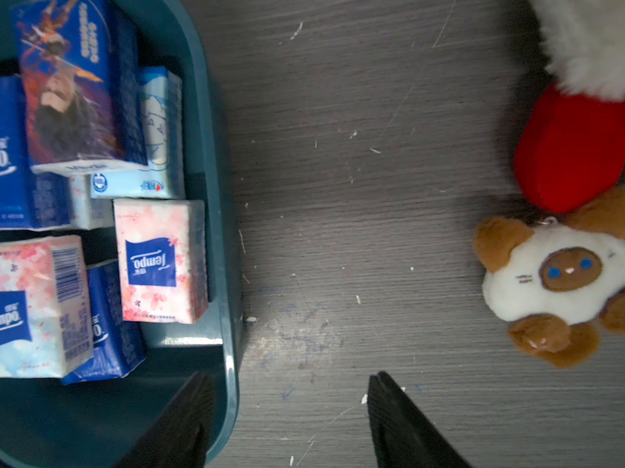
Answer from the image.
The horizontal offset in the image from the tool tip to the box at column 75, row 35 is 11 centimeters left.
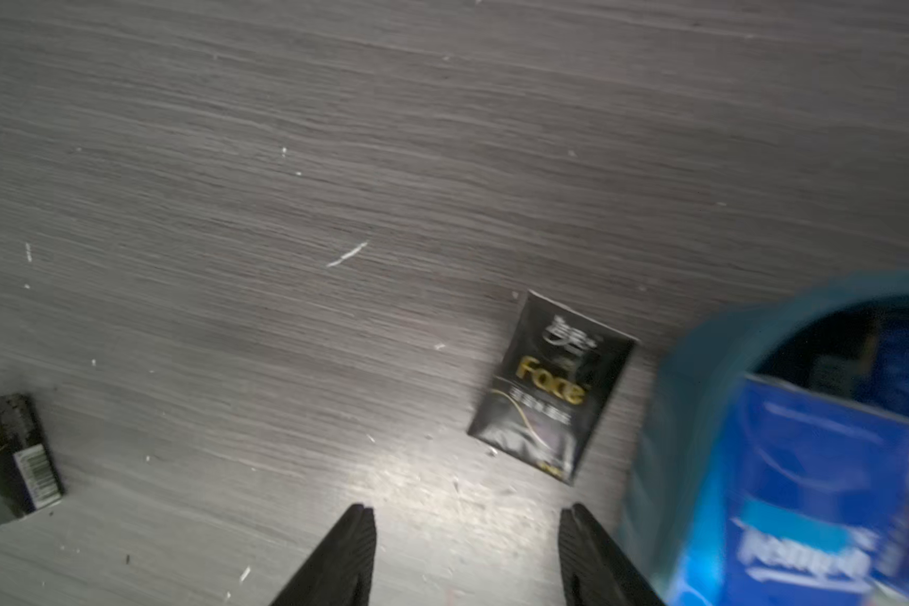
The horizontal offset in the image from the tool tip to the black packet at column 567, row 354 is 4 centimeters right.
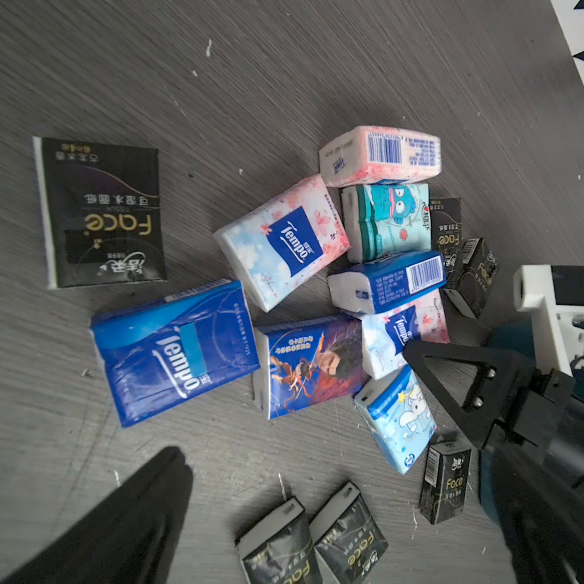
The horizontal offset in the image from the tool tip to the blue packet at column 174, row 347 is 8 centimeters left.
